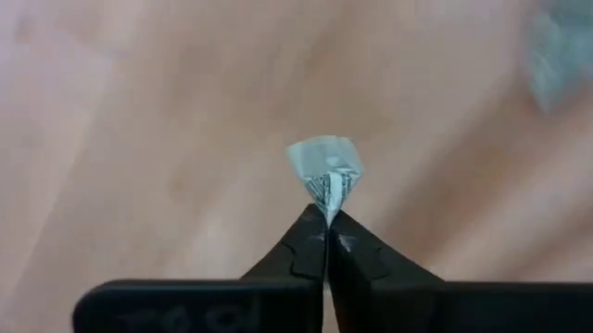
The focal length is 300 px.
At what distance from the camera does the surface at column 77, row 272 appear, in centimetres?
16.6 centimetres

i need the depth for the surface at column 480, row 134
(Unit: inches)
4.8 inches

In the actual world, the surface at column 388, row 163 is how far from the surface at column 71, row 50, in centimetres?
14.1 centimetres

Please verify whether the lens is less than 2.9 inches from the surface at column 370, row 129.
no

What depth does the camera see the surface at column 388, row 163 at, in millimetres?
130 millimetres

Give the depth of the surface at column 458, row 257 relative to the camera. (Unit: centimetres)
14.4 centimetres

